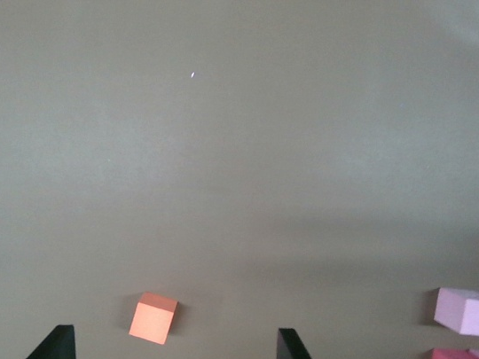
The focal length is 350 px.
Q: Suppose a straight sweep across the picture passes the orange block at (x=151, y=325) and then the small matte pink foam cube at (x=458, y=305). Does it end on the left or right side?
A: right
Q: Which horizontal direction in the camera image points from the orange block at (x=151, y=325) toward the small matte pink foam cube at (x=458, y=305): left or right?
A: right
